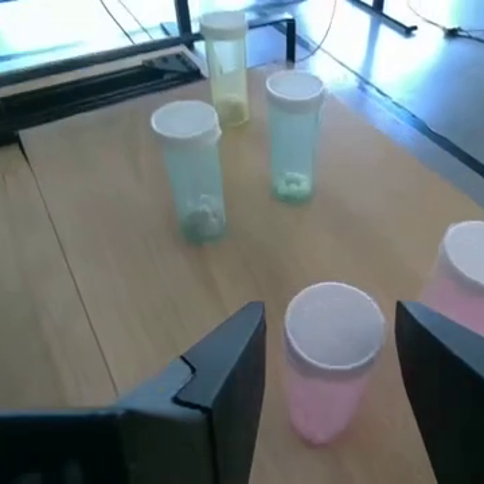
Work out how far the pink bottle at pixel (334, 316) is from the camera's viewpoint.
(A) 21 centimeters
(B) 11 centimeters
(B)
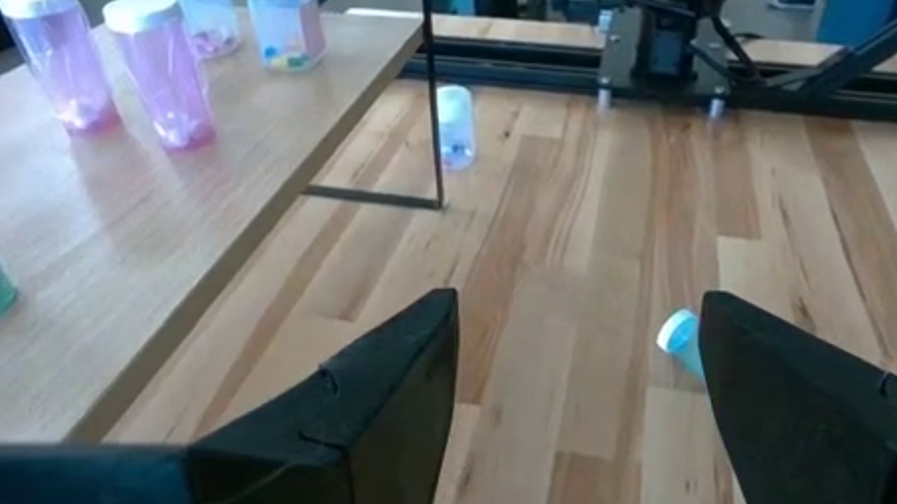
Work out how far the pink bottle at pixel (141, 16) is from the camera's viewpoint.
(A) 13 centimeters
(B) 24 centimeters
(B)
